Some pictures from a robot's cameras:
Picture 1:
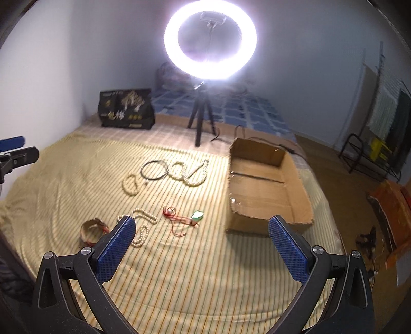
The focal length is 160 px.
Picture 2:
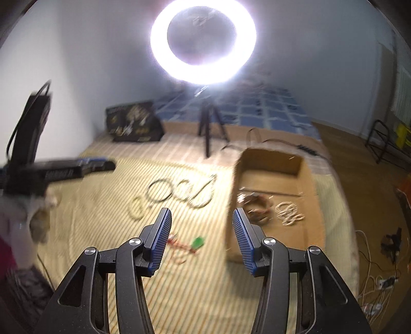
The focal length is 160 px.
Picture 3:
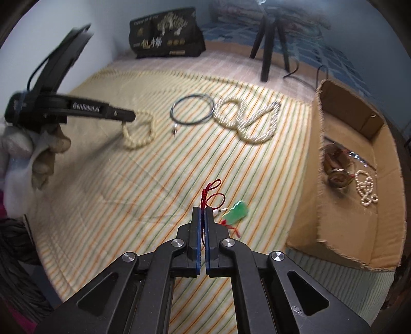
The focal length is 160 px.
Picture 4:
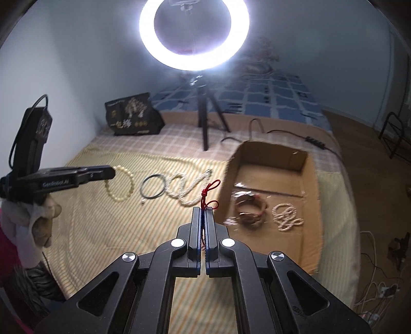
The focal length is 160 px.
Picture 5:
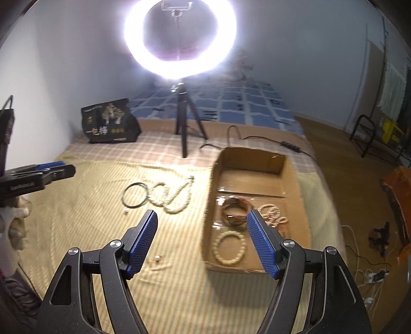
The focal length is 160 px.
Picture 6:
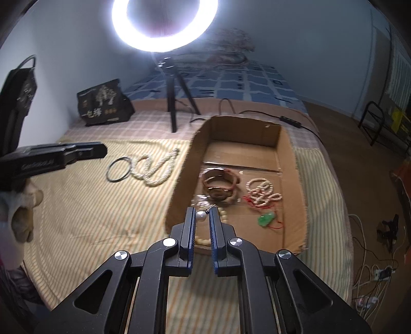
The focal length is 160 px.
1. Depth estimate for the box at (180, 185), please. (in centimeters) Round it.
22 centimetres
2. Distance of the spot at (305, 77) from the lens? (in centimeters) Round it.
113 centimetres
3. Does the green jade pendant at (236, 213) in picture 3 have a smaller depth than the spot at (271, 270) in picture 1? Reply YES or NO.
YES
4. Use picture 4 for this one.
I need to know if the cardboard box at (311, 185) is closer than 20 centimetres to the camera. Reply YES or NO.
NO
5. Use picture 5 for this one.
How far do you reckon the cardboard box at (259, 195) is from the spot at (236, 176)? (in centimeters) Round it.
7 centimetres
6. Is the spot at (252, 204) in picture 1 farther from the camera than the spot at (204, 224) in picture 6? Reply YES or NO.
YES
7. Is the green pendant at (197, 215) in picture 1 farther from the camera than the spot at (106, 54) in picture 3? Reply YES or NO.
NO
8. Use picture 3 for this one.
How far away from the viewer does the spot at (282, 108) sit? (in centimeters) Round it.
22 centimetres
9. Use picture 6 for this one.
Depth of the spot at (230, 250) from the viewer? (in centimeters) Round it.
8 centimetres
